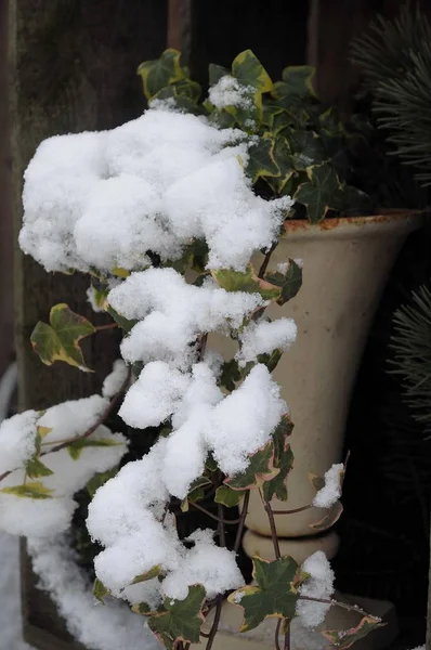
Operator: How long is the green leaf @ [281, 460] at its longest point?
Robot: 7.0 centimetres
Operator: Calculate the distance from the pot rim @ [357, 224] to the green leaf @ [281, 460].
Robot: 20.8 centimetres
Operator: Need depth of the green leaf @ [281, 460] from the camera.
Robot: 96.3 centimetres
